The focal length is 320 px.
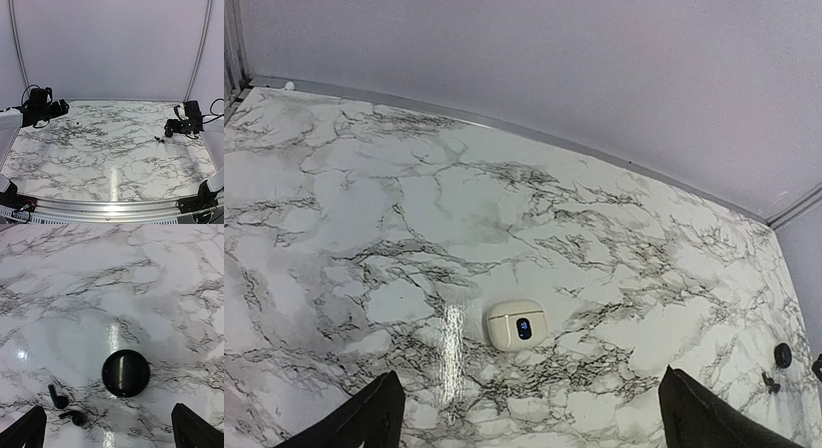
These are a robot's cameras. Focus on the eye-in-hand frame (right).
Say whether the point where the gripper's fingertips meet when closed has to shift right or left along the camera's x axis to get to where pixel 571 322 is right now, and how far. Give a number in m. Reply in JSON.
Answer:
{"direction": "right", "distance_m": 0.042}

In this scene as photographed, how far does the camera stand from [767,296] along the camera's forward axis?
49.6 centimetres

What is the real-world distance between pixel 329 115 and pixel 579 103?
32.9 cm

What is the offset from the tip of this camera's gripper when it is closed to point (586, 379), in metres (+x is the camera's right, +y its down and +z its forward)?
(0.056, 0.092, 0.188)

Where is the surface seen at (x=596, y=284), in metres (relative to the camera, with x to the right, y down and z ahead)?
(0.075, 0.061, 0.342)

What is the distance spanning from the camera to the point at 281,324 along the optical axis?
0.195 metres

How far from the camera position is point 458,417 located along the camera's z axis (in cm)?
22.1

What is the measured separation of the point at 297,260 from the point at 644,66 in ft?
1.473

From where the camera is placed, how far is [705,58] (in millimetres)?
336

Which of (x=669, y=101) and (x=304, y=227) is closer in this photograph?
(x=304, y=227)

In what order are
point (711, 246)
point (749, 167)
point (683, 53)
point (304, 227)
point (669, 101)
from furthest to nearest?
point (749, 167) → point (711, 246) → point (669, 101) → point (683, 53) → point (304, 227)

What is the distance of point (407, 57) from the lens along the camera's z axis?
33.2cm

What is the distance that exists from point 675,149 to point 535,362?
41.5 centimetres

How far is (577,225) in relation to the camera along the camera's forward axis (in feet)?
1.228

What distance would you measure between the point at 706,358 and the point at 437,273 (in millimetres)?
357

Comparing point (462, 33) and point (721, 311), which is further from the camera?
point (721, 311)

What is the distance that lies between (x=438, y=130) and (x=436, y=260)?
17.0cm

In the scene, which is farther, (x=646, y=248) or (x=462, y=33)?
(x=646, y=248)

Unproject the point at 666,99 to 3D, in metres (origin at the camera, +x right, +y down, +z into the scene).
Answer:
(0.199, -0.189, 0.400)

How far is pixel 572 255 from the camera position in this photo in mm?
348

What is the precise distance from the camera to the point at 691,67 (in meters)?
0.352

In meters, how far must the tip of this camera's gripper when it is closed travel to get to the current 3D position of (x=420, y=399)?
0.172

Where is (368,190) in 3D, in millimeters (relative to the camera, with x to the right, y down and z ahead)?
(-160, -41, 288)

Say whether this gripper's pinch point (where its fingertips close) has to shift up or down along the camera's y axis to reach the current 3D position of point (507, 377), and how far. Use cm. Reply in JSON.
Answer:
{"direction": "down", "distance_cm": 7.5}

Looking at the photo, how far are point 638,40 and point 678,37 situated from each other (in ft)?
0.181

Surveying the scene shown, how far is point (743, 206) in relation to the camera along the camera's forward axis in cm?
62.6

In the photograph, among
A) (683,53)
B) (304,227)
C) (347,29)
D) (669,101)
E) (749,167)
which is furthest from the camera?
(749,167)
